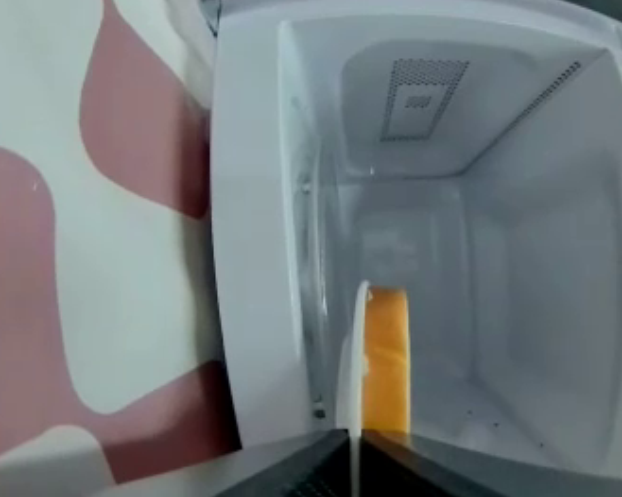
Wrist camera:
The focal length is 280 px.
nearest to cam (the spot at (492,390)|the spot at (386,51)): The spot at (386,51)
point-to-point distance the spot at (309,395)–the spot at (462,119): 0.268 m
less depth (the spot at (611,239) vs the spot at (458,65)): The spot at (611,239)
distance camera to the spot at (309,395): 0.105 m
the spot at (462,119) distance from viewpoint: 0.239 m
line length the spot at (290,303) to the spot at (492,390): 0.287 m
estimated 3D distance, the spot at (386,51) to the spot at (611,239): 0.166 m
